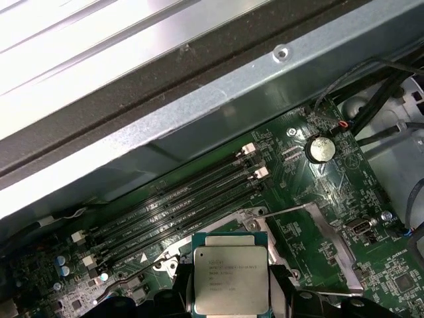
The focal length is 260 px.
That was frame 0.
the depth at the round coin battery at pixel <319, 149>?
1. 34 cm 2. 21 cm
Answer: 2
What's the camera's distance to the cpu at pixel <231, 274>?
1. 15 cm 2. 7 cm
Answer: 1
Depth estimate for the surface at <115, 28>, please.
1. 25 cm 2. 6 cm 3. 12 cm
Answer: 1
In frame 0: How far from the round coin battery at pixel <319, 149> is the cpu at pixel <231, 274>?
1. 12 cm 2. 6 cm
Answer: 1
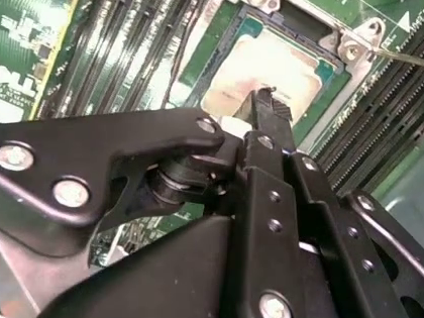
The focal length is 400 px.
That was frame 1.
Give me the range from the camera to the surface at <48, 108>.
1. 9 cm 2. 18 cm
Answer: 2
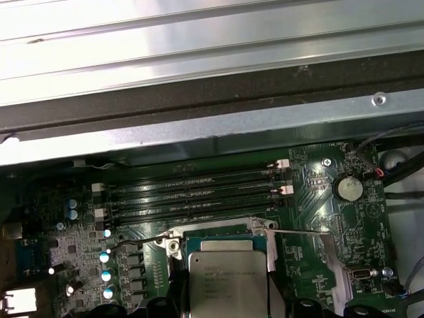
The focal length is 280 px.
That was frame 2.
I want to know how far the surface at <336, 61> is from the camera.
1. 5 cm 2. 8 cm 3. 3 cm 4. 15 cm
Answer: 2
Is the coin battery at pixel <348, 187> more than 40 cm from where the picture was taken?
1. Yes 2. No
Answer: 2
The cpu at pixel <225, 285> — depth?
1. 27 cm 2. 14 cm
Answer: 2
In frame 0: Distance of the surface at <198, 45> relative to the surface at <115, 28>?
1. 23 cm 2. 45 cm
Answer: 1
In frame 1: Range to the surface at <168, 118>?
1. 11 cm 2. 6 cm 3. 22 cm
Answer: 1
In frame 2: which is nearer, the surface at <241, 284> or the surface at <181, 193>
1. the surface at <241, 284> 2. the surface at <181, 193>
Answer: 1
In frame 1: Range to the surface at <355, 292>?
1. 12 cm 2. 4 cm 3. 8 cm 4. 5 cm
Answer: 3
